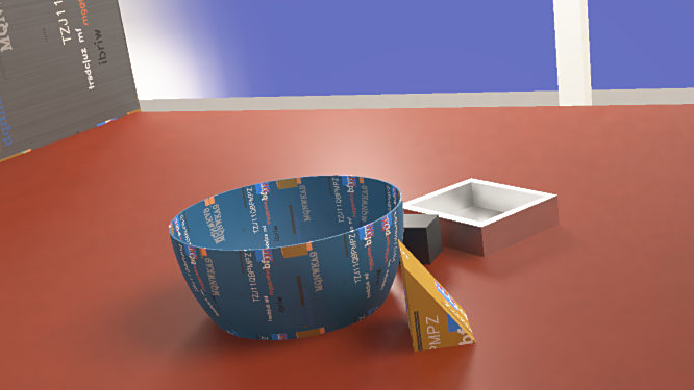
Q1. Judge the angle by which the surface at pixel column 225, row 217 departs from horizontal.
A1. About 84 degrees.

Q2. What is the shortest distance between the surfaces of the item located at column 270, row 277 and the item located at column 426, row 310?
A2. About 0.010 meters.

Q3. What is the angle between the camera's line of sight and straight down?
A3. About 74 degrees.

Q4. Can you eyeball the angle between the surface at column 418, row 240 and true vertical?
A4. About 0 degrees.

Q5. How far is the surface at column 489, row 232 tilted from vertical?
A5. About 0 degrees.

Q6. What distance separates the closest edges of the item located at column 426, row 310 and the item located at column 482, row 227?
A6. About 0.102 meters.

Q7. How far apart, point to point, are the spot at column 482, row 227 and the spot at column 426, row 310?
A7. About 0.164 meters.

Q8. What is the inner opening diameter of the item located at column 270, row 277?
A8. About 0.165 meters.

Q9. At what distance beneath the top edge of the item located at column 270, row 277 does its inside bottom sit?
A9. About 0.071 meters.

